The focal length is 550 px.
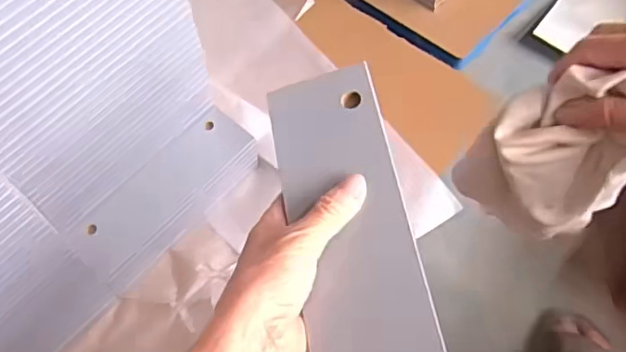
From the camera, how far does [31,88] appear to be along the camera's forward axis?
49.5 cm

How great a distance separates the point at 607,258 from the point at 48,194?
2.665ft

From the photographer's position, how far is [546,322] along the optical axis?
85.4 cm

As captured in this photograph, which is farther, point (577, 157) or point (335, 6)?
point (335, 6)

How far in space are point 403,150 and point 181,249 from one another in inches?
13.60

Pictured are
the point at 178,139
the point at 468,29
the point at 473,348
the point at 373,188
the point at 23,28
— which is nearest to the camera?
the point at 373,188

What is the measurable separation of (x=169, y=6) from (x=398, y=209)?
1.168 ft

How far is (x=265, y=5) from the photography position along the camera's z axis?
931mm

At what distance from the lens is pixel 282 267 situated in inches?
13.53

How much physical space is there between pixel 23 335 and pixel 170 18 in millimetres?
416

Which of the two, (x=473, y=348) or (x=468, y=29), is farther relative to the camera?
(x=468, y=29)

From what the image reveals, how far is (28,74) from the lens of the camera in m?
0.483

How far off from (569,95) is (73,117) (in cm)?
46.8

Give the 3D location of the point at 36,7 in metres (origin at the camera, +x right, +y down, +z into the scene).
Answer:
(-0.242, -0.147, 0.449)

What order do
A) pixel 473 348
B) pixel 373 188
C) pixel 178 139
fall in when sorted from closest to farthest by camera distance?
pixel 373 188
pixel 178 139
pixel 473 348

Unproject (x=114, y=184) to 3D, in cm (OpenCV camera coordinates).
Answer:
(-25.9, 1.2, 69.5)

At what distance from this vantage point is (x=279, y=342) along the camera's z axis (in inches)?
13.58

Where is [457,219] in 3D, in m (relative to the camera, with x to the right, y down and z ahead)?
(0.222, 0.065, 0.896)

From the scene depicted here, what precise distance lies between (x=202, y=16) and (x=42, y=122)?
1.340ft

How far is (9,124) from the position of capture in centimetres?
49.9

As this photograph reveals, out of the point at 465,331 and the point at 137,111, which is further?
the point at 465,331

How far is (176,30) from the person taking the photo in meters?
0.608

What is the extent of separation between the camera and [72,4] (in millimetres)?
475
